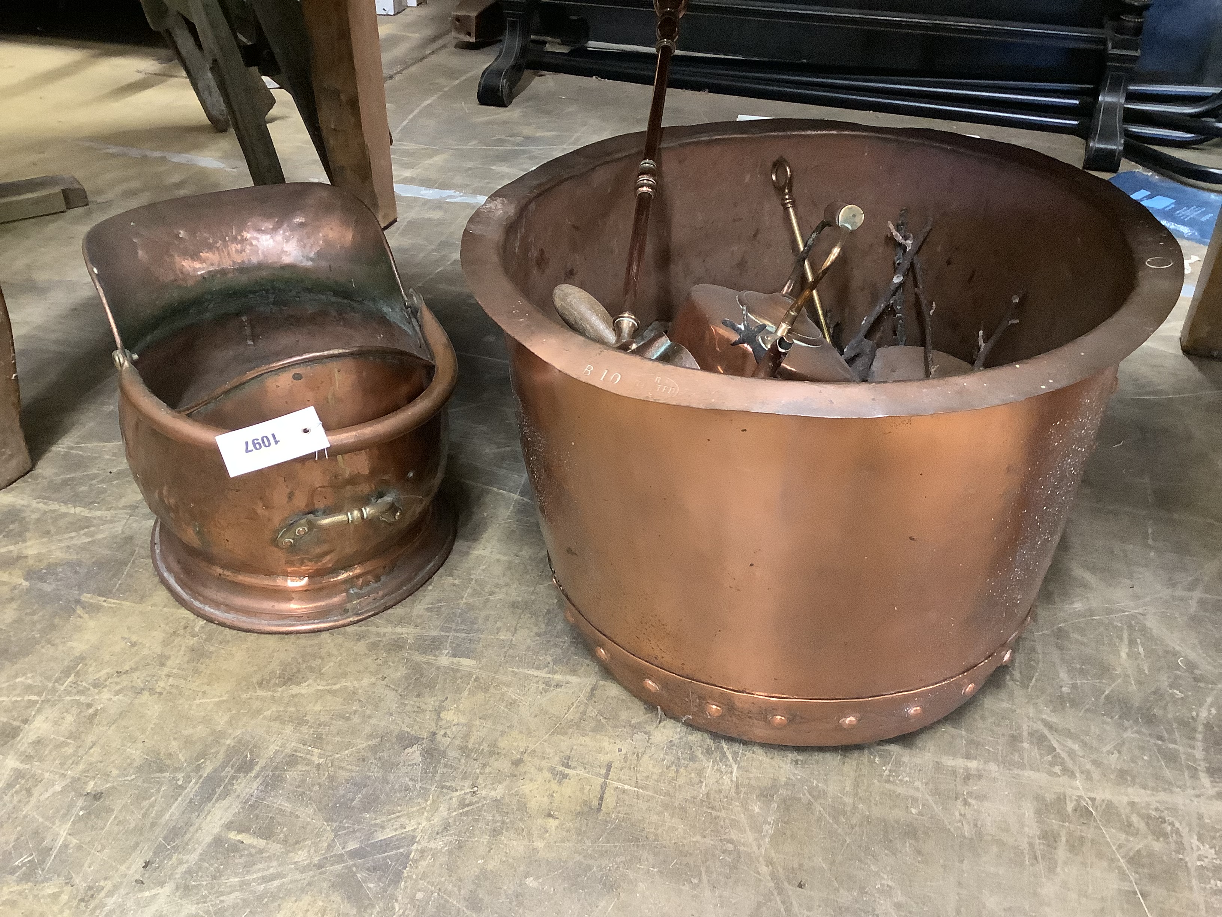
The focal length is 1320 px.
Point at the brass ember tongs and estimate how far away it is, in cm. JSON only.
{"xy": [808, 292], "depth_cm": 112.0}
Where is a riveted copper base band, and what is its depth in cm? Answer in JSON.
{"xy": [785, 708], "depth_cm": 114.7}
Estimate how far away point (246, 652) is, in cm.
131.5
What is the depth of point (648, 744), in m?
1.22
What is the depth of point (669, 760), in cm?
120.4
